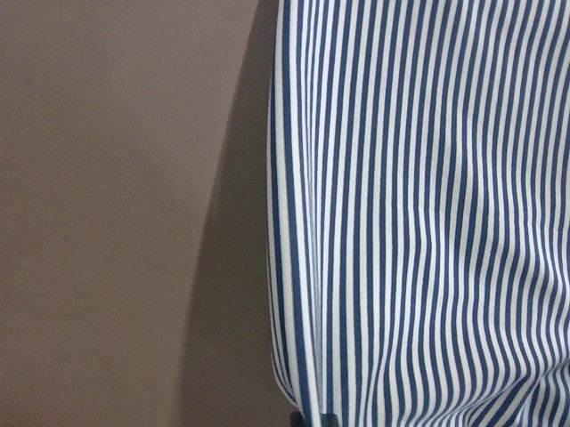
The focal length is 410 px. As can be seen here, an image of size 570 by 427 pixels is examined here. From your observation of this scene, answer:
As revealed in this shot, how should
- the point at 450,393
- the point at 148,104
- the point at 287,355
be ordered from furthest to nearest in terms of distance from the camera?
the point at 450,393, the point at 148,104, the point at 287,355

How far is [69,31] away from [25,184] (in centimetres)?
7.1

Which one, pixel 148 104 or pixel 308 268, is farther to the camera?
pixel 148 104

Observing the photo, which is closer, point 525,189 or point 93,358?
point 93,358

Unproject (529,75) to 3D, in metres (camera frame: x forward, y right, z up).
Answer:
(0.219, 0.130, 0.075)

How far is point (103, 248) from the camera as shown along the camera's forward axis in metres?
0.19

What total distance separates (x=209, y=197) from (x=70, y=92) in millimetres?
77

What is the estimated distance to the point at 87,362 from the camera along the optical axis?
0.622 ft

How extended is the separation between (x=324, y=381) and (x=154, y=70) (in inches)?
6.43

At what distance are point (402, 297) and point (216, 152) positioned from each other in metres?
0.12

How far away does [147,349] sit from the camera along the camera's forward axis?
0.19 metres

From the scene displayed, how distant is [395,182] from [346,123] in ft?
0.13

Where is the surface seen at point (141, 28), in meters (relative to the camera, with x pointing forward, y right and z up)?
(0.188, -0.066, 0.085)

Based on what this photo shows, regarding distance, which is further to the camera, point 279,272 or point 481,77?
point 481,77

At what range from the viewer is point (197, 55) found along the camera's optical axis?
192 mm

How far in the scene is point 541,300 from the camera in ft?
0.72

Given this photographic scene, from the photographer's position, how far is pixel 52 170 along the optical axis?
18.4 cm

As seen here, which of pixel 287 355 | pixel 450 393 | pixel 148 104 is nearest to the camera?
pixel 287 355

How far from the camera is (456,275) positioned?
215 mm

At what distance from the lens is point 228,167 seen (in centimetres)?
19.6

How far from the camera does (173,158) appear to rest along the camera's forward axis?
0.631ft

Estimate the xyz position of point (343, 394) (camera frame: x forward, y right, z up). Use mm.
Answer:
(195, 27, -84)

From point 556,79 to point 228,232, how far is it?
192mm
